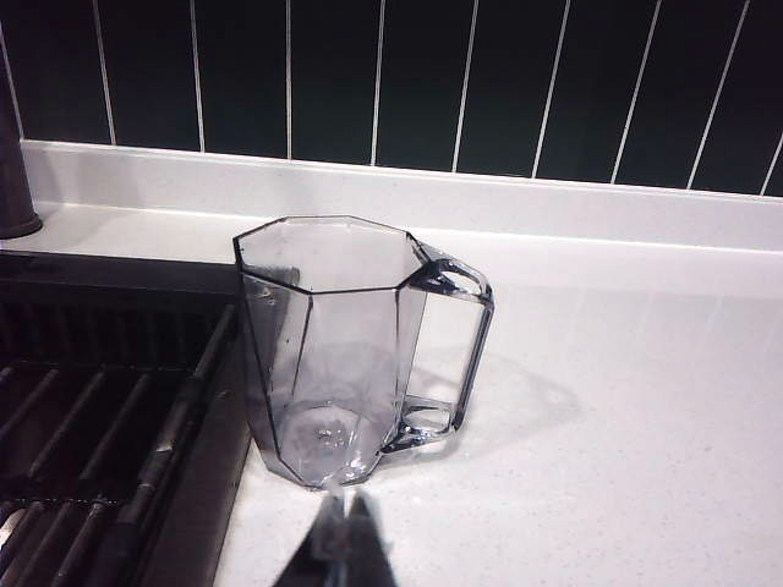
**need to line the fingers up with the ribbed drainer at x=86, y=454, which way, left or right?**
left

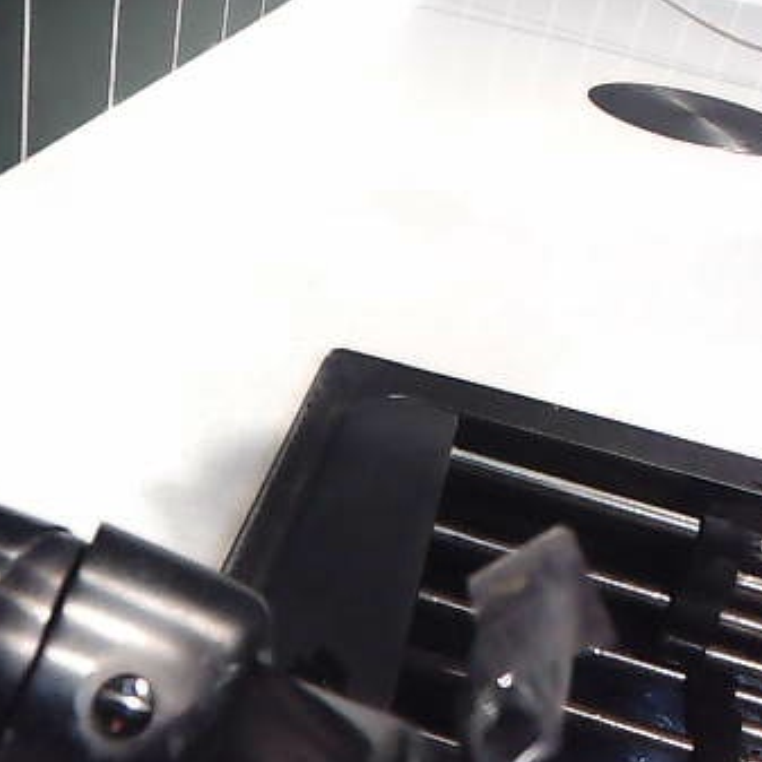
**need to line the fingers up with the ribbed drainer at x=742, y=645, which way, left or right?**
right

